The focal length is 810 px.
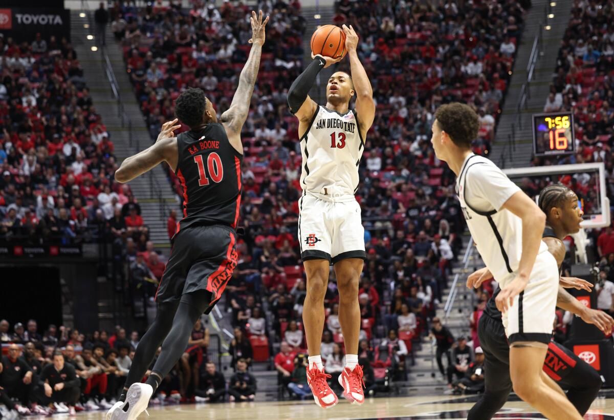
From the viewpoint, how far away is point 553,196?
18.1 feet

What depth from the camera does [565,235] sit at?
5496 mm

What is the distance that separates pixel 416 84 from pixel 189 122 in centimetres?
2108

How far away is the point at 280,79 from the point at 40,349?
1453 cm

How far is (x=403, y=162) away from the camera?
75.7 ft

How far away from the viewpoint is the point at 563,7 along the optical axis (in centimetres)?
2881

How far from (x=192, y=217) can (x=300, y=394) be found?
10150mm

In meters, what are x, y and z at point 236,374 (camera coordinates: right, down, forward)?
(-1.42, 3.29, 16.28)

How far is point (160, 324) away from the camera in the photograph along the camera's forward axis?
6.04m

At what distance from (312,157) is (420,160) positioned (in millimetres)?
15968

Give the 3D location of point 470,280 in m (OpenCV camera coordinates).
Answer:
(1.15, 0.50, 5.70)

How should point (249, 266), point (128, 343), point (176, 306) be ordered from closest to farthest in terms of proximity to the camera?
1. point (176, 306)
2. point (128, 343)
3. point (249, 266)

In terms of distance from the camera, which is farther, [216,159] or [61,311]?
[61,311]

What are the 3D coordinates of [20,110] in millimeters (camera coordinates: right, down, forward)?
(-8631, -2980, 24391)

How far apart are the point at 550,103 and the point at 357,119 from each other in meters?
18.3

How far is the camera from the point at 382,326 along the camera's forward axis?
17922 millimetres

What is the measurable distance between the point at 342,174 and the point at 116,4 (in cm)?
2497

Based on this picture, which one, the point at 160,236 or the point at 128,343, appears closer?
the point at 128,343

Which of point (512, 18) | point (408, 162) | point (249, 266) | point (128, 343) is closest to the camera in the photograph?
point (128, 343)

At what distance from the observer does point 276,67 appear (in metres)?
28.2

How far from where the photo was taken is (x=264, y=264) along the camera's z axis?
1930 cm

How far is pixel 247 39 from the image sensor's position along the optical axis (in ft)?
92.8

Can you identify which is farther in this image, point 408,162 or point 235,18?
point 235,18
